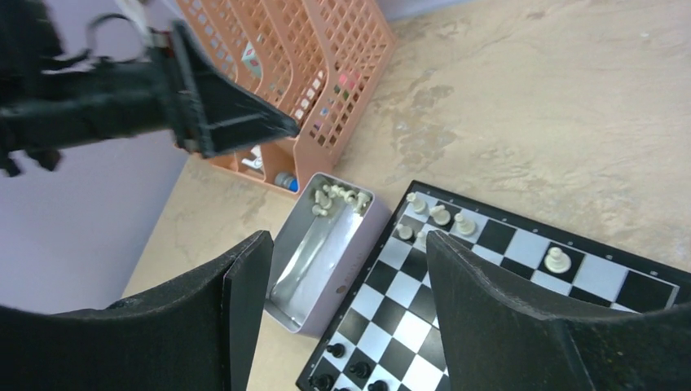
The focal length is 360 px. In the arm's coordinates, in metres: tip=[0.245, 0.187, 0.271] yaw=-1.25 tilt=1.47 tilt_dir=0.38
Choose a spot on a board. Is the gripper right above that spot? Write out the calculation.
Board: at (382, 327)
Going straight down, the gripper lands at: (486, 340)
Offset right in the picture ≈ -0.104 m
Offset up in the picture ≈ 0.021 m
Picture right, in the arm's axes = (cos(yaw), sin(yaw)) = (cos(-1.25), sin(-1.25)) = (0.315, -0.949)
Picture up, in the arm's axes = (-sin(yaw), cos(yaw)) = (0.949, 0.315)
Move = offset right · picture right + offset up · picture up = -0.104 · (0.315, -0.949) + 0.021 · (0.949, 0.315) = (-0.013, 0.105) m
New position = tip + move = (0.245, 0.187) + (-0.013, 0.105) = (0.232, 0.292) m
Distance to move = √((-0.013)² + 0.105²) = 0.106 m
Lined up (within 0.02 m)? 0.106 ≥ 0.02, so no
